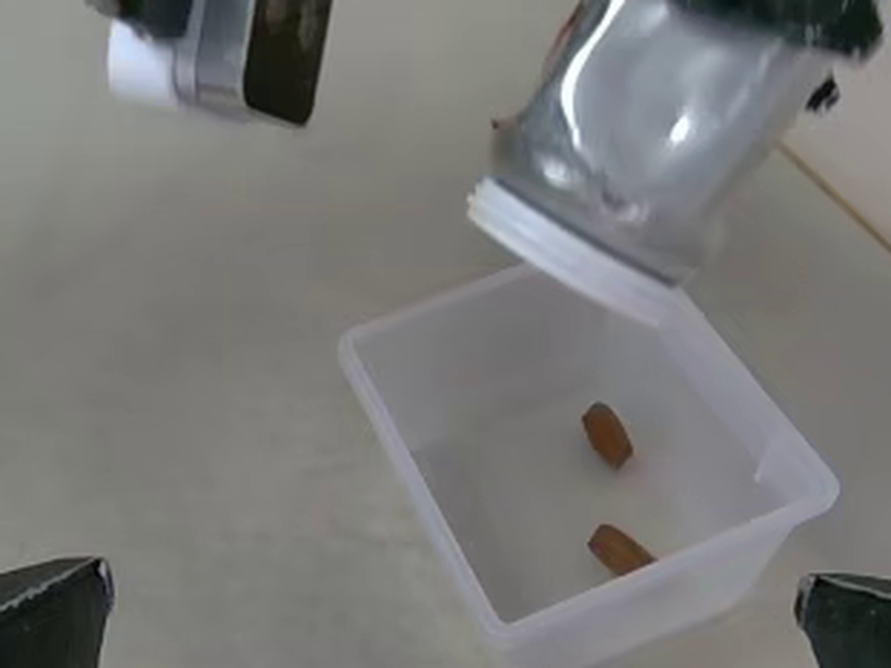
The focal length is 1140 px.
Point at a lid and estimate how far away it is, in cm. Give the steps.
Position in the image: (502, 210)
Opposite edges: (471, 196), (664, 314)
Apparent size = √((664 - 471)² + (314 - 196)²) = 226 px
Physical size ≈ 3.9 cm
Distance = focal length · physical size / apparent size = 1140 · 3.9 / 226 = 19.7 cm
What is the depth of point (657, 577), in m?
0.228
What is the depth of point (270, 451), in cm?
30.5
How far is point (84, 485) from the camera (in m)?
0.301
